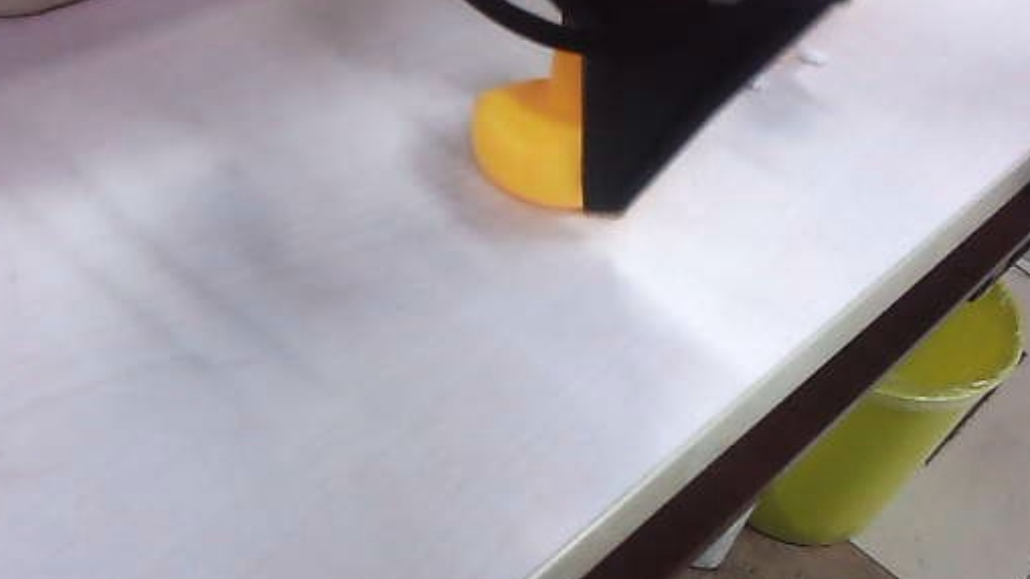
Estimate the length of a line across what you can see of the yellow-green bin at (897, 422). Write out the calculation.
Real span ≈ 32.9 cm
Edge pixels: (782, 540), (1019, 313)
Span in pixels = √((1019 − 782)² + (540 − 313)²) = 328 px
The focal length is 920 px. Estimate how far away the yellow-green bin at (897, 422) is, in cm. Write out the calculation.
Distance = focal length × real span ÷ span in pixels = 920 × 32.9 ÷ 328 = 92.3 cm
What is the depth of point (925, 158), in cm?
27.6
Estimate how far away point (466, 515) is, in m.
0.190
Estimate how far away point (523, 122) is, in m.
0.244
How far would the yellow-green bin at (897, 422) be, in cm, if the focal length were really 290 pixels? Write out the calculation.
Distance = focal length × real span ÷ span in pixels = 290 × 32.9 ÷ 328 = 29.1 cm
